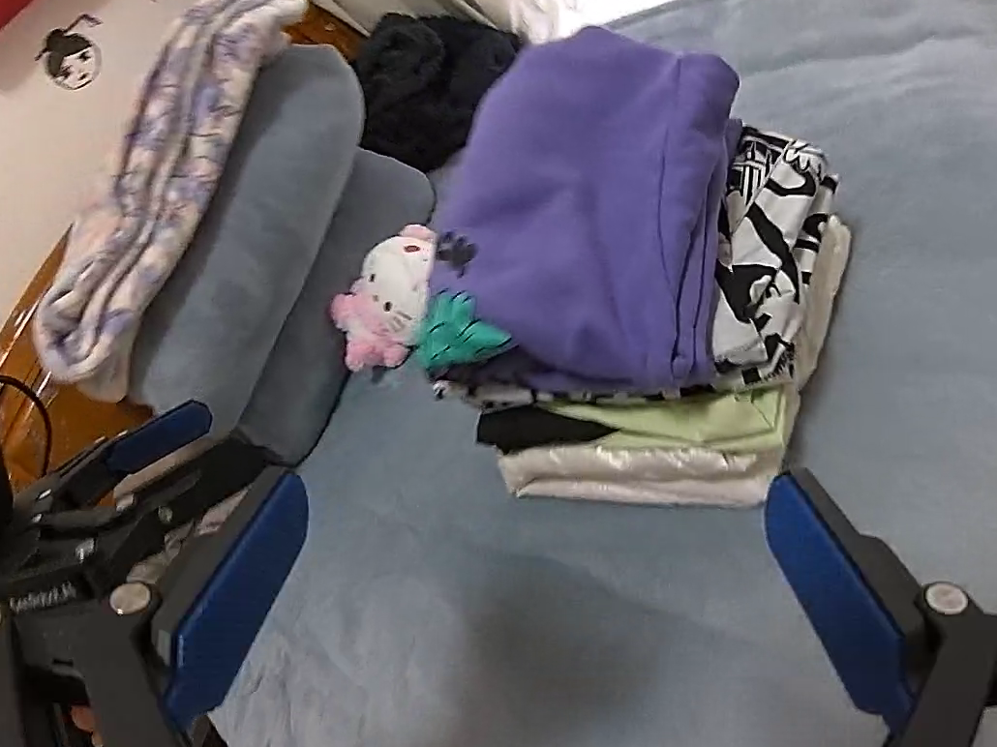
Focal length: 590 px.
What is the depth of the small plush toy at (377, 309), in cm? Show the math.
Real size ~ 18.6 cm
Opposite edges: (369, 367), (388, 239)
Size in the image = sqrt((388 - 369)**2 + (367 - 239)**2) = 129 px
Distance from the camera = focal length * real size / size in the image = 590 * 18.6 / 129 = 85.1 cm
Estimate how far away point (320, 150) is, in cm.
84.2
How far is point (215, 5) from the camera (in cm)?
68.2
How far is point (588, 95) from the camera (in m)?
0.42
